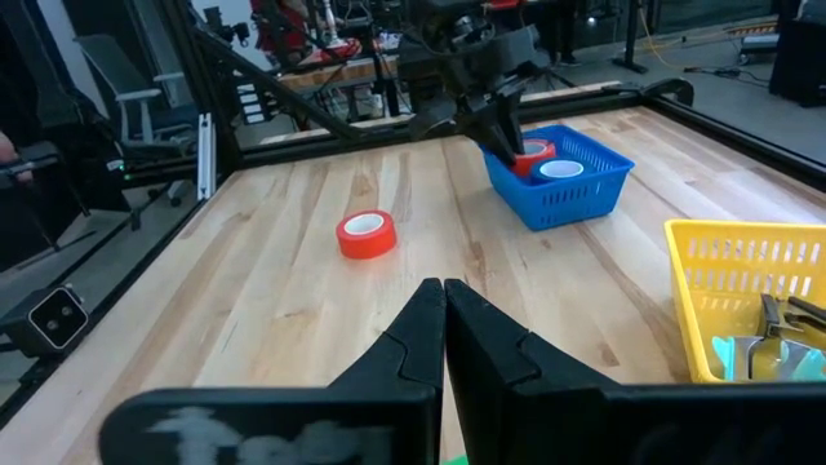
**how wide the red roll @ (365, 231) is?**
6.0 cm

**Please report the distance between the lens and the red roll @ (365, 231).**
43.7 cm

